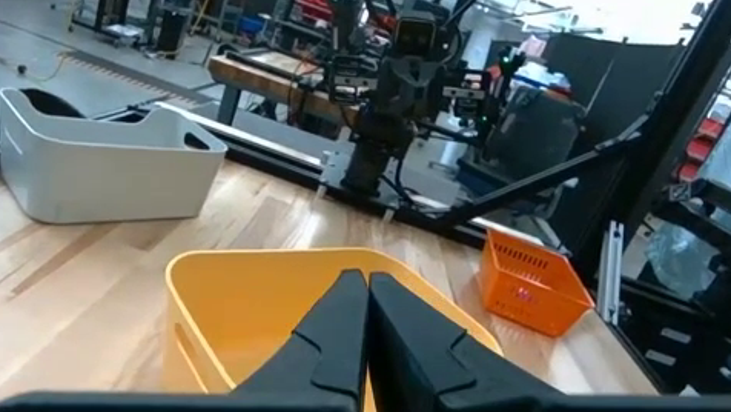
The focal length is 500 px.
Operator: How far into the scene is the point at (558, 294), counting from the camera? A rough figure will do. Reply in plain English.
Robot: 56 cm or so.
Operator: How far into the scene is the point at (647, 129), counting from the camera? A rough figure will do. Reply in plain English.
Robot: 72 cm or so.
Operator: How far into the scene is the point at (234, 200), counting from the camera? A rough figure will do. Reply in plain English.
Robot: 62 cm or so.
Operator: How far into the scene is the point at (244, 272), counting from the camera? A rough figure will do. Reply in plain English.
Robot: 34 cm or so.
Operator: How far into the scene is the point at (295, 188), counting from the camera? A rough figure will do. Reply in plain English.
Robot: 74 cm or so.
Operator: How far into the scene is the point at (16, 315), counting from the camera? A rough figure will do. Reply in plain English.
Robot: 31 cm or so.
